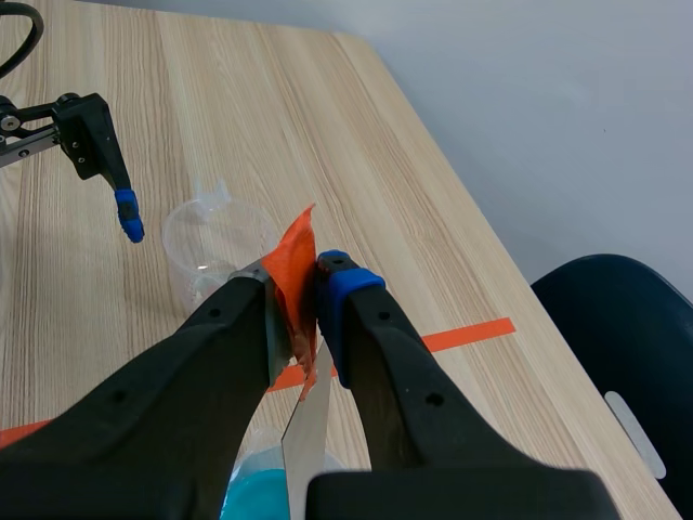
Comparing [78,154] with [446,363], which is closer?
[78,154]

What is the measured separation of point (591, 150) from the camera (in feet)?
2.824

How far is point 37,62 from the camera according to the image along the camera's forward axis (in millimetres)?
543

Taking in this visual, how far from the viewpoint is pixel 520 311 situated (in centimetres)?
52.4

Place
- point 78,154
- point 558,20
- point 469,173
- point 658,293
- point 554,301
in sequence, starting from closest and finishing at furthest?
1. point 78,154
2. point 658,293
3. point 554,301
4. point 558,20
5. point 469,173

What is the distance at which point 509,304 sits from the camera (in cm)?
52.5

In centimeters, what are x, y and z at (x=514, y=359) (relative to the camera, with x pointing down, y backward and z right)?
(11.6, -47.9, 18.4)

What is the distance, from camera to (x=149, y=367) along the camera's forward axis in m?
0.069

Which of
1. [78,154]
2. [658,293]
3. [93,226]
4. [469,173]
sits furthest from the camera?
[469,173]

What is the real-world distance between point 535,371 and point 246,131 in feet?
1.560

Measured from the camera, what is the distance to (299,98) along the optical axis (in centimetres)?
66.0

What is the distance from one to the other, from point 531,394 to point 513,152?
2.029ft

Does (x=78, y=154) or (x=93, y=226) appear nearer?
(x=78, y=154)

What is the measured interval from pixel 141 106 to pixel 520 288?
0.550 meters

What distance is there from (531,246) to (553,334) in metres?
0.617

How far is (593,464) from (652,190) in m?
0.682

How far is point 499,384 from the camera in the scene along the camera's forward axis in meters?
0.454

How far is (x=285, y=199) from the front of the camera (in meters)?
0.526

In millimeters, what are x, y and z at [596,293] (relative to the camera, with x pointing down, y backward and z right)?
(47, -554, 320)

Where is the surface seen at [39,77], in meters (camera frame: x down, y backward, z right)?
(-0.228, -0.529, -0.397)

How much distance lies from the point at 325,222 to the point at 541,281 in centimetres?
32.4

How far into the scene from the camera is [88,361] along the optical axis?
352mm
